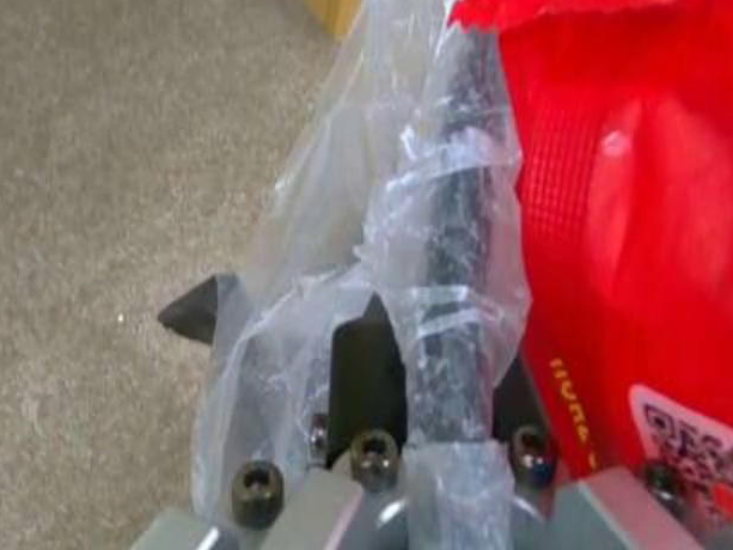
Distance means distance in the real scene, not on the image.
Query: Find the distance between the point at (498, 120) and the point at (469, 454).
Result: 45 millimeters
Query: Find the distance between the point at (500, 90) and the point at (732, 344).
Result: 49 millimeters
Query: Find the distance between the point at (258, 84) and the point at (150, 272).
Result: 191 millimeters
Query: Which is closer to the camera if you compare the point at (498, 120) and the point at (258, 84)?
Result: the point at (498, 120)
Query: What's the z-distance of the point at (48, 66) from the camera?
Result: 551 millimeters
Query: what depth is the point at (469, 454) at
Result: 97 millimeters
